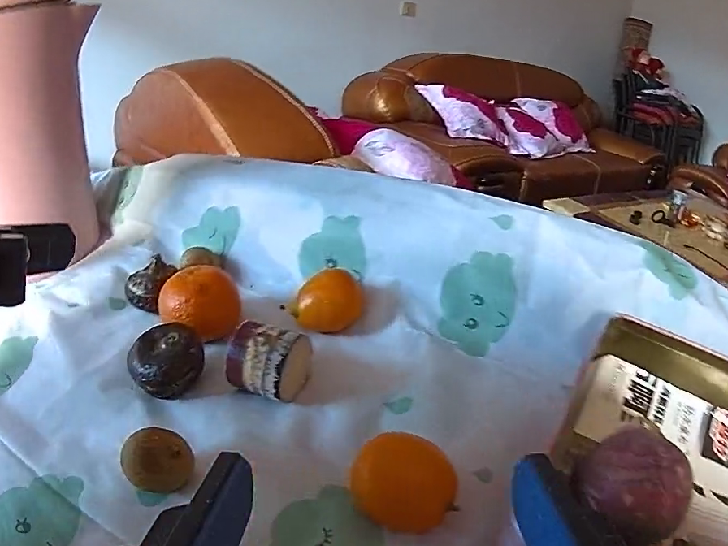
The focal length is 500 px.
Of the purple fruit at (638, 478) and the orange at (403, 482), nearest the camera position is the purple fruit.
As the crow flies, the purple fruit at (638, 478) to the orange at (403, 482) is 8 cm.
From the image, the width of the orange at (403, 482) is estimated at 4 cm.
